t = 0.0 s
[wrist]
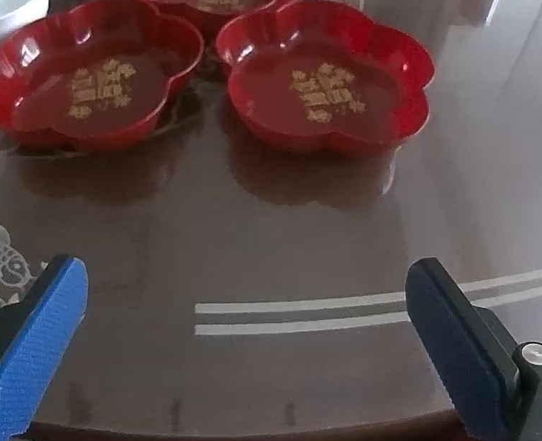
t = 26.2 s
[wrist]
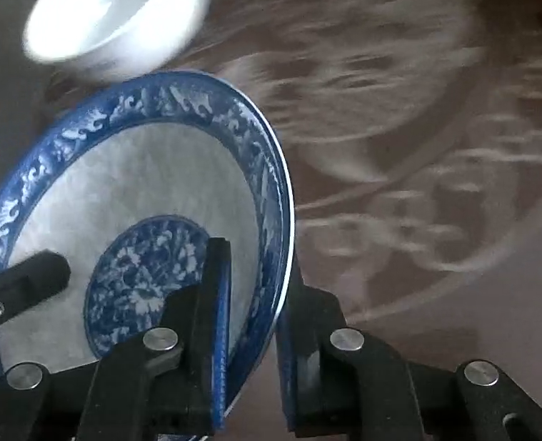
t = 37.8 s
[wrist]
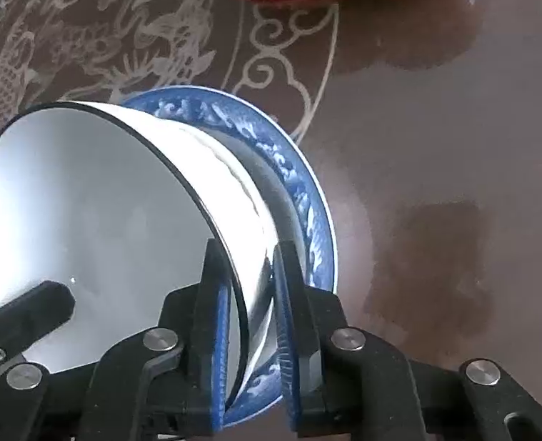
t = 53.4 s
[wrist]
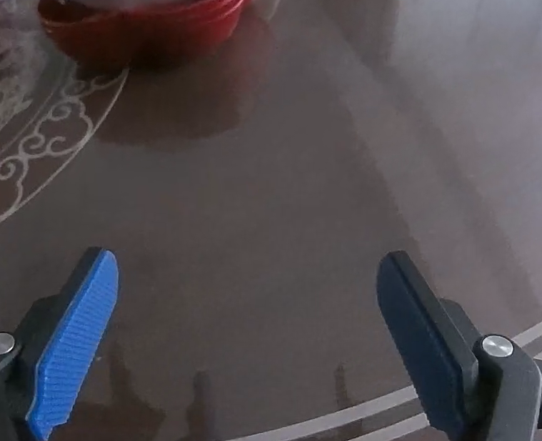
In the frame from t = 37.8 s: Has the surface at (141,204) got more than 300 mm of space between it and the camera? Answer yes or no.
no
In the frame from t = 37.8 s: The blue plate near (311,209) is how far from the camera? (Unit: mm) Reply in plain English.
The scene depth at the blue plate near (311,209) is 164 mm.
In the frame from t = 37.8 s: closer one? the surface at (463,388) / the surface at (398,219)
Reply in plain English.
In the comparison between the surface at (463,388) and the surface at (398,219), the closer to the camera is the surface at (463,388).
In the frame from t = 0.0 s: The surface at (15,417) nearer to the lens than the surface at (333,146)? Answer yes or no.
yes
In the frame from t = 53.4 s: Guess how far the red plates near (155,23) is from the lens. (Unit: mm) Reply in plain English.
The z-distance from the camera to the red plates near (155,23) is 235 mm.
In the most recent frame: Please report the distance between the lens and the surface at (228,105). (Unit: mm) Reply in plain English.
The range from the camera to the surface at (228,105) is 266 mm.
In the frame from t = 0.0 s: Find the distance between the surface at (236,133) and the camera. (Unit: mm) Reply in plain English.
The camera sees the surface at (236,133) at a depth of 334 mm.
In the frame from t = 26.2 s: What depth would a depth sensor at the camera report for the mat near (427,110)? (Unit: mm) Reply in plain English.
The z-distance from the camera to the mat near (427,110) is 181 mm.
